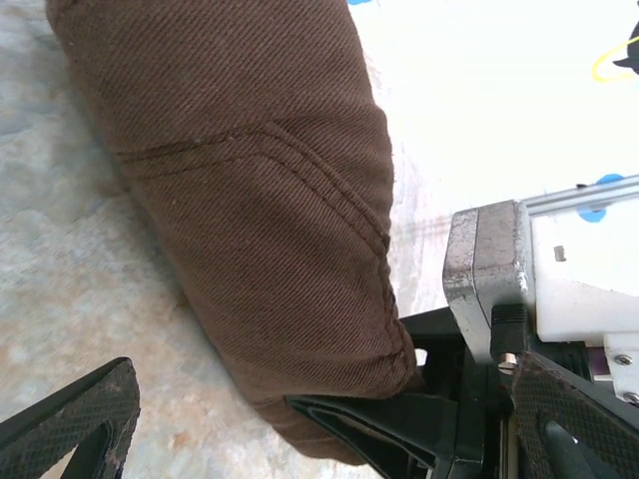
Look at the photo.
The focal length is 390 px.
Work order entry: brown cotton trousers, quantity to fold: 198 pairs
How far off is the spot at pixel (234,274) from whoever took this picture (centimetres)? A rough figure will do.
14

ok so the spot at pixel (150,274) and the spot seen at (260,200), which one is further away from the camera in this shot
spot at pixel (150,274)

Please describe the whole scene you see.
A long brown piece of stitched cloth stretches from the top left towards the lower middle, where a black gripper is holding it. Beneath it on the left is a mottled grey and tan surface, while the right side has a white area with blue spots and a metal-framed piece of equipment. Dark textured fingertips show at both lower corners.

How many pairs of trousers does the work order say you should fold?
198 pairs

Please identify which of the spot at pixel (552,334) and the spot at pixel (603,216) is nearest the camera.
spot at pixel (552,334)

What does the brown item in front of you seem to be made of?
It seems to be made of a woven, denim-like fabric with stitched seams.

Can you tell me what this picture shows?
A folded piece of brown stitched fabric is held at one end by a black gripper, above a mottled stone-like surface.

